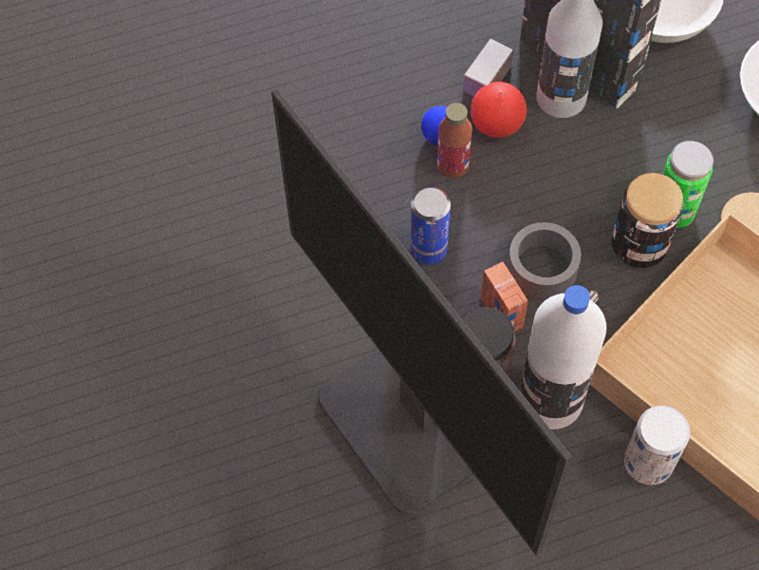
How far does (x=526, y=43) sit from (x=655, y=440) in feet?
2.36

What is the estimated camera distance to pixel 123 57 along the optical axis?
2.17 metres

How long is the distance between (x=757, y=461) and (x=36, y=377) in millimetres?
983

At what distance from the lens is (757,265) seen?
1.99 metres

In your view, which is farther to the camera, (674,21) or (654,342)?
(674,21)

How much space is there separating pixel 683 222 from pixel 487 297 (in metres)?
0.31

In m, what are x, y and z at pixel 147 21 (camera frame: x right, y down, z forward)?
(-0.365, -0.415, 2.202)

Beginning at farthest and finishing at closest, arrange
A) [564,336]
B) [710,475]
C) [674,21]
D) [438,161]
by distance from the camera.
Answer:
[674,21]
[438,161]
[710,475]
[564,336]

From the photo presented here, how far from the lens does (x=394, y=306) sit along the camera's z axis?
5.301ft

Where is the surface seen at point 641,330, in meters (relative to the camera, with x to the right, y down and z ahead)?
(0.365, 0.063, 1.947)

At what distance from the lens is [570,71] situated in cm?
200.6

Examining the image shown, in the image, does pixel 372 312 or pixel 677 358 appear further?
pixel 677 358

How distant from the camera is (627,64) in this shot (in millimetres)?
2016

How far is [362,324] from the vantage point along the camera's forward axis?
179.3 cm

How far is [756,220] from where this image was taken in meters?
2.02

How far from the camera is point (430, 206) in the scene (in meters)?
1.89

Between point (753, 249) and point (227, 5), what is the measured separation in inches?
35.33
